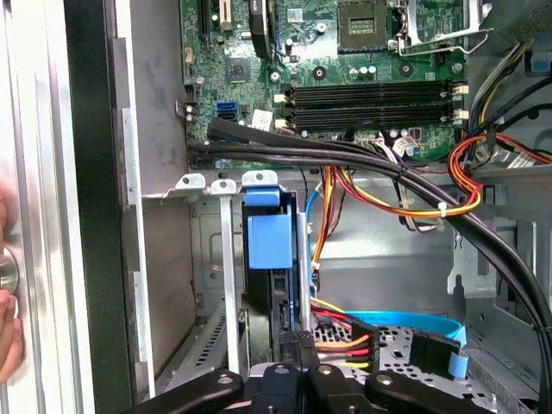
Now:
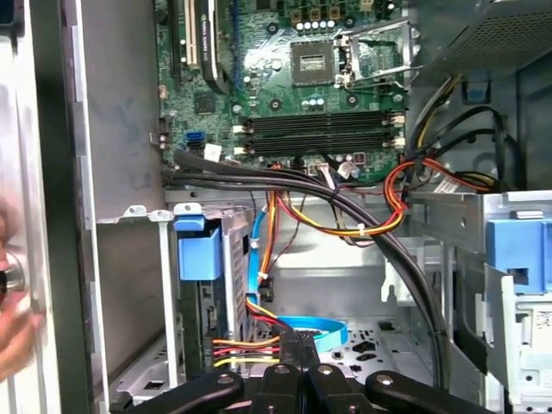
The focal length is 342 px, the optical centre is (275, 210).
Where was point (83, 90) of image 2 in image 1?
[126, 25]
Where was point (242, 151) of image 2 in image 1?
[284, 124]
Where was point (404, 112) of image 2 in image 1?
[466, 82]
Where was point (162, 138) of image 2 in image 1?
[189, 108]
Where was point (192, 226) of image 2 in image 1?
[268, 199]
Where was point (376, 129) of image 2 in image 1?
[433, 102]
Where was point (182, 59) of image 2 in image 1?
[213, 18]
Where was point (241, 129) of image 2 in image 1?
[284, 99]
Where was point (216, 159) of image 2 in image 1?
[267, 129]
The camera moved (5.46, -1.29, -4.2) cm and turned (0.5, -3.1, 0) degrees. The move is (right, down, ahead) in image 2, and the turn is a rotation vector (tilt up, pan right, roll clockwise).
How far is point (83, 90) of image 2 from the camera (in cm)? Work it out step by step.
In image 1: (126, 25)
Lens distortion: small
Without the rotation = (126, 25) rotated by (-0.5, 3.1, 0) degrees = (148, 33)
Shift in x = 148 - 83 = 65 px
Pixels from centre = 148 - 275 = -127 px
Depth = (focal length * move right - pixels from centre * move ahead) / shift = (342 * 5.46 - (-127) * (-4.2)) / 65 = (1867.32 - 533.4) / 65 = 1333.92 / 65 = 20.5 cm
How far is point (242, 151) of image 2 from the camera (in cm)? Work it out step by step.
In image 1: (284, 124)
Lens distortion: small
Without the rotation = (284, 124) rotated by (-0.5, 3.1, 0) degrees = (303, 127)
Shift in x = 303 - 242 = 61 px
Pixels from centre = 303 - 275 = 28 px
Depth = (focal length * move right - pixels from centre * move ahead) / shift = (342 * 5.46 - 28 * (-4.2)) / 61 = (1867.32 - (-117.6)) / 61 = 1984.92 / 61 = 32.5 cm
